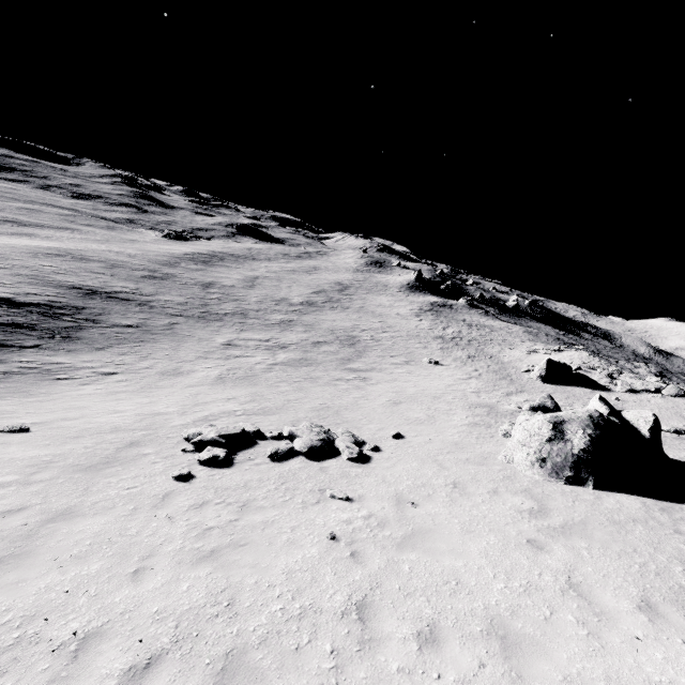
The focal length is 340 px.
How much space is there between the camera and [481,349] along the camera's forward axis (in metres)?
42.9

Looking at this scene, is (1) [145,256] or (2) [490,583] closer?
(2) [490,583]

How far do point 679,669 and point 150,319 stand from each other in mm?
36333

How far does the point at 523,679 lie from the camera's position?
480cm

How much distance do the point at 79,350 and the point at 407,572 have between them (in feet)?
81.5

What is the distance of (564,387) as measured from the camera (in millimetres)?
30141

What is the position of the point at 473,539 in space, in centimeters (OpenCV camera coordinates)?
(304, 458, 794)

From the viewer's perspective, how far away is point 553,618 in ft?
19.2

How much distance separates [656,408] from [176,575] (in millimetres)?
32908

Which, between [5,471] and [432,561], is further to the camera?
[5,471]

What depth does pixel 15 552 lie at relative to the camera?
6.82 m

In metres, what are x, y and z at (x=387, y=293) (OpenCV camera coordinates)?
(10.14, -10.85, 76.31)

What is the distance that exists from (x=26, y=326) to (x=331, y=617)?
28.1m

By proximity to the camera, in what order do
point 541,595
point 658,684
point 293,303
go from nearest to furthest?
1. point 658,684
2. point 541,595
3. point 293,303

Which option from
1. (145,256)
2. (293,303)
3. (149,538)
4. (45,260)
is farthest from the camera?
(145,256)

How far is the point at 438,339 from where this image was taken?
4591 cm

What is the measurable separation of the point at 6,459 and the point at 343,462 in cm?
1049

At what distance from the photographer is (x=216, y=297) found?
47531 mm

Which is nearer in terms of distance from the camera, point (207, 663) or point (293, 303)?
point (207, 663)

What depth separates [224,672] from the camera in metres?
4.71

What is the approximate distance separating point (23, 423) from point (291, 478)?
11247mm

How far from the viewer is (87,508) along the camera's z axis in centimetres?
841

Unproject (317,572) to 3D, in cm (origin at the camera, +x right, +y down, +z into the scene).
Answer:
(-49, 448, 669)
